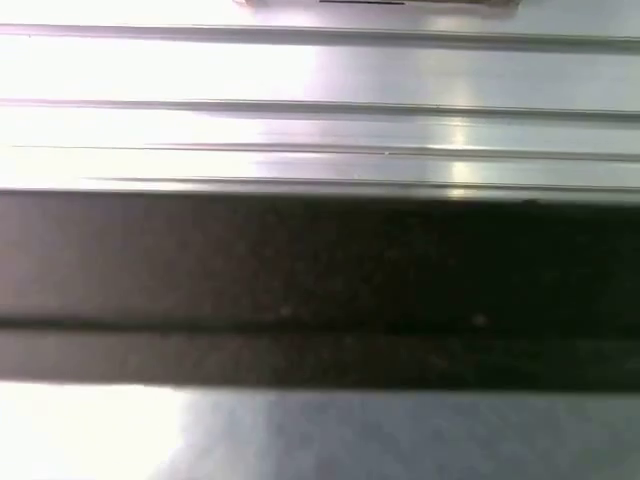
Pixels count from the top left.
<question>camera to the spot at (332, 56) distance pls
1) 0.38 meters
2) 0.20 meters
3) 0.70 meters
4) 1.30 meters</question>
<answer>2</answer>
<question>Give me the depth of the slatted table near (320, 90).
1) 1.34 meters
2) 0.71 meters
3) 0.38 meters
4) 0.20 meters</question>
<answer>4</answer>
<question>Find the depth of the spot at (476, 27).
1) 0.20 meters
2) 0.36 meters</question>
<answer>1</answer>
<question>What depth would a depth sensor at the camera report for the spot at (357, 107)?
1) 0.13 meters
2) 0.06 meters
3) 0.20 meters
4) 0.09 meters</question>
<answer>3</answer>
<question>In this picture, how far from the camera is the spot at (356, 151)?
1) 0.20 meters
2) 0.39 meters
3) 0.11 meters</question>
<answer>1</answer>
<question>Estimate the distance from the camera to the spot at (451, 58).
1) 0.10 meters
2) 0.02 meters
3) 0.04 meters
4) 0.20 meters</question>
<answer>4</answer>
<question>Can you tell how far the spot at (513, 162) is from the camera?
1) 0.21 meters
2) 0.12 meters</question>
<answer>1</answer>
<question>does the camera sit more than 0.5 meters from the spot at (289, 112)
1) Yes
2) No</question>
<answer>2</answer>
